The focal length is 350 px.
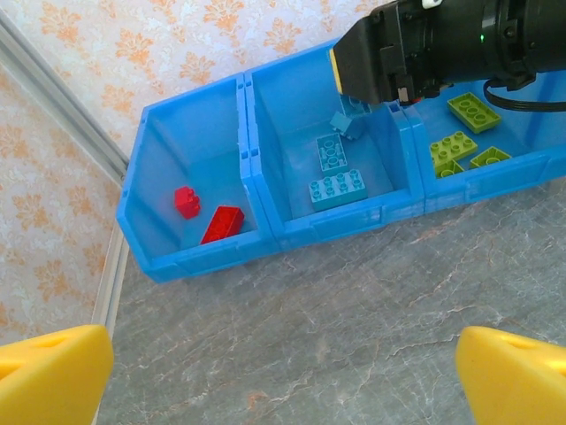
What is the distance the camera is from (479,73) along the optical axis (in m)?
0.218

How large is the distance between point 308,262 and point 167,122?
28.9 centimetres

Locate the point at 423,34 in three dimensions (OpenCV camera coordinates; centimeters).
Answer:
(9.5, -11.8, 22.7)

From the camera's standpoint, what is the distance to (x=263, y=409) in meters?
0.311

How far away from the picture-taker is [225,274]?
0.413 metres

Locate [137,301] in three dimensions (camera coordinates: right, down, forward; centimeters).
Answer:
(-17.5, 10.9, 42.9)

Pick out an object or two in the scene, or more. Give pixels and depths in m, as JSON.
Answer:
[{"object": "long bin", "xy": [212, 258], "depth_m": 0.377}, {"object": "grey marbled table", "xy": [309, 310], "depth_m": 0.355}]

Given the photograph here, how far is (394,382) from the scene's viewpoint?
293 millimetres

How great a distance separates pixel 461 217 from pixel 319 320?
184 mm

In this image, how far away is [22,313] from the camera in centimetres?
39.8

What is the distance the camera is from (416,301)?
32.8cm

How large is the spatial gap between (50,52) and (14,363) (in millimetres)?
582

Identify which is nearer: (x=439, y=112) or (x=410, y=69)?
(x=410, y=69)

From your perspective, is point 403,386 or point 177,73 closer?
point 403,386

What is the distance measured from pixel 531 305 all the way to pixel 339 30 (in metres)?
0.445

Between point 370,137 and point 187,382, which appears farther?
point 370,137

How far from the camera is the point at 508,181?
0.331 meters

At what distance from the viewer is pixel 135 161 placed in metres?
0.412
